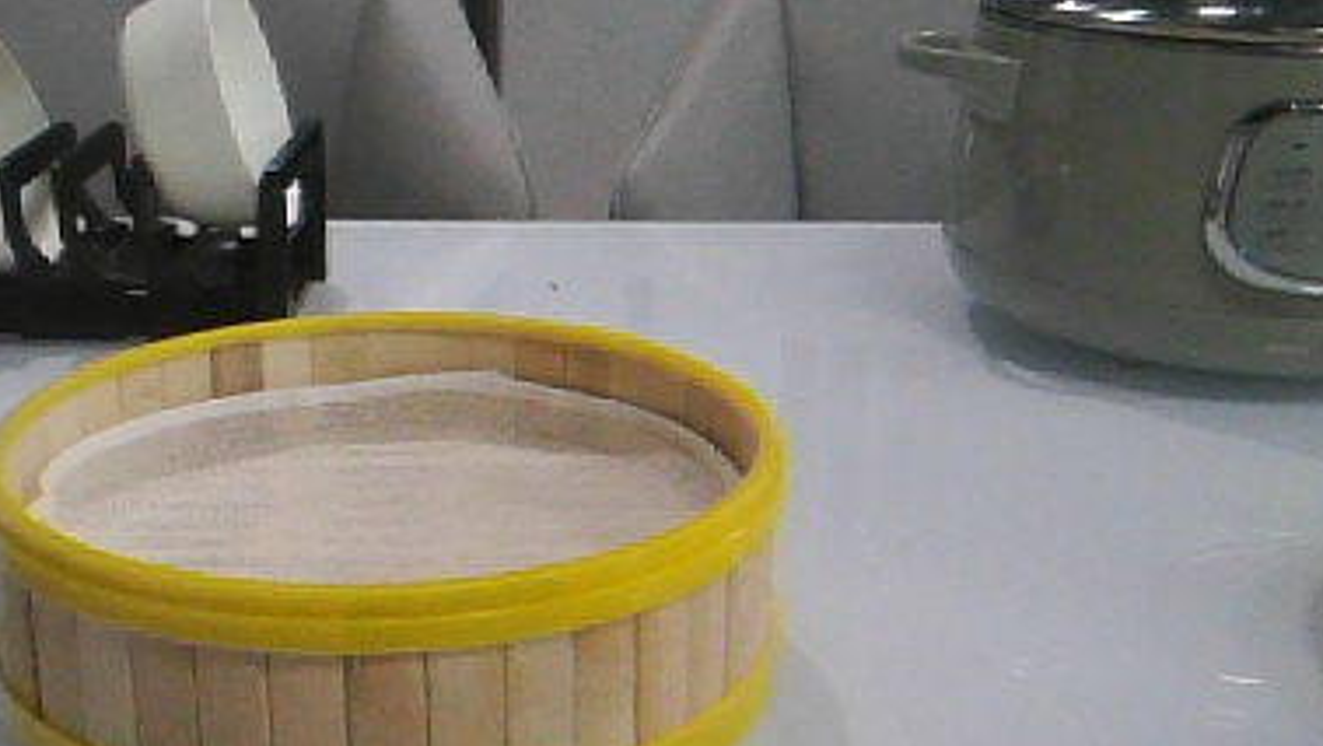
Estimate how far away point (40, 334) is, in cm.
75.9
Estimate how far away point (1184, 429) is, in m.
0.680
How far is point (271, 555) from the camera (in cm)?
49.0
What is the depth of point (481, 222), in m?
0.988
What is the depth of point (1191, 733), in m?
0.461
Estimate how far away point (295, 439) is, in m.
0.568
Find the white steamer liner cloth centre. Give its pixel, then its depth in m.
(320, 481), 0.543 m
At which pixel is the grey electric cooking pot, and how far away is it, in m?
(1282, 141), 0.631 m
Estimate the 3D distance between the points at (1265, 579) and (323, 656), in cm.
32.6
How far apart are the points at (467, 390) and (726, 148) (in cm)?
52.8
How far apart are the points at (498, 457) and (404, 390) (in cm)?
4.2
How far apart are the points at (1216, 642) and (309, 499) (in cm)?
27.5
